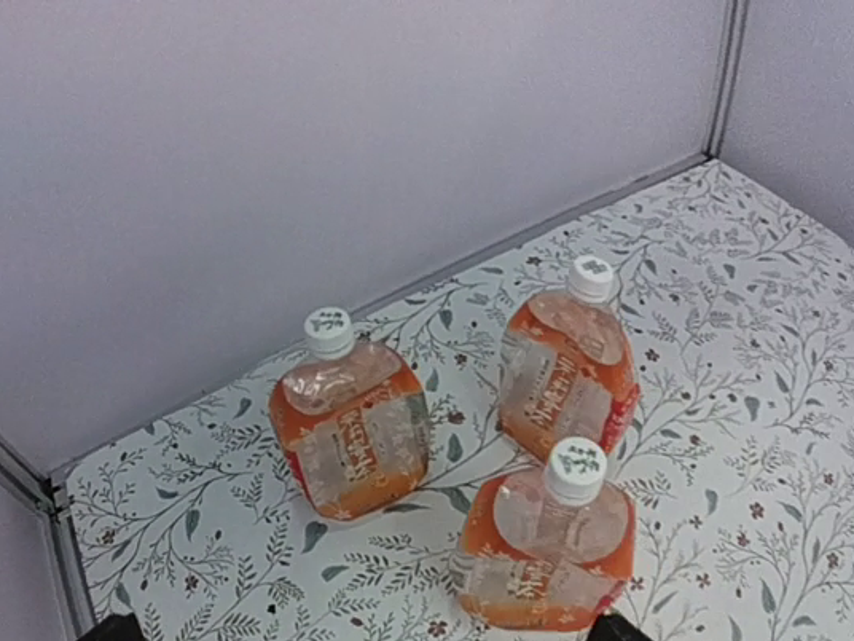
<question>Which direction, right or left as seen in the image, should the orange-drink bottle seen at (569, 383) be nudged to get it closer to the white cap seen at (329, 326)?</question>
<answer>left</answer>
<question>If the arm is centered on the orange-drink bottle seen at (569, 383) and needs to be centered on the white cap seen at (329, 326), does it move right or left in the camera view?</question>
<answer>left</answer>
